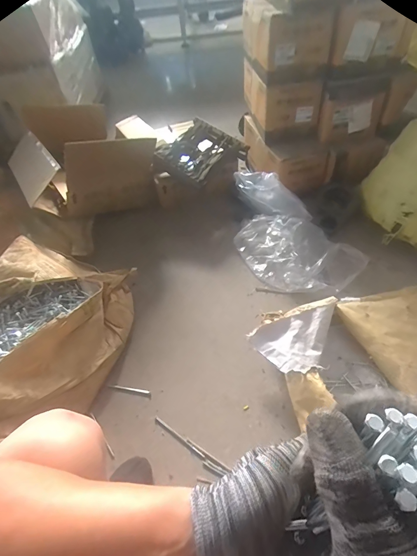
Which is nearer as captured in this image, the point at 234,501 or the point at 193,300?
the point at 234,501

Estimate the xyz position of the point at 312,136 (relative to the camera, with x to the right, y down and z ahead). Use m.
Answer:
(0.376, -0.511, 1.149)

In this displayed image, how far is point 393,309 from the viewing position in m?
0.864

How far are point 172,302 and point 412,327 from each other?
67.9 centimetres

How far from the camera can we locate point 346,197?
1194 millimetres

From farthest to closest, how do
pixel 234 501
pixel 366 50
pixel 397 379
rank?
pixel 366 50 → pixel 397 379 → pixel 234 501

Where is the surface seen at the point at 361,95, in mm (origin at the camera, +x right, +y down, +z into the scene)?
(509, -605, 1059)

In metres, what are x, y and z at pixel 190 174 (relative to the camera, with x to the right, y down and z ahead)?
(-0.064, -0.377, 1.166)

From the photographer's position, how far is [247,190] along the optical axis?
3.830ft

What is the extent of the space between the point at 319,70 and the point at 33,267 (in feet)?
3.561

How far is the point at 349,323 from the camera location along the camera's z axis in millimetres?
869

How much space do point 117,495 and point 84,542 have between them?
1.31 inches

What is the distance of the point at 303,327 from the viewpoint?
841mm

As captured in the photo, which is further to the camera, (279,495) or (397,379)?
(397,379)

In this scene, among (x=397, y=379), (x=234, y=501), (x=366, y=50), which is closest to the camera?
(x=234, y=501)

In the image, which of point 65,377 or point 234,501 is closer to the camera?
point 234,501

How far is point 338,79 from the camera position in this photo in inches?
40.79

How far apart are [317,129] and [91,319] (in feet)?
3.264

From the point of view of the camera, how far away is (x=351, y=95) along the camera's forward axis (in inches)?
41.93

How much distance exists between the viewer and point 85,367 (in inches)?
32.85

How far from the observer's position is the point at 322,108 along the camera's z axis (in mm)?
1092

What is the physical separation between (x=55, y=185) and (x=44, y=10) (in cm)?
67.7

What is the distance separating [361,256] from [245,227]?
393mm
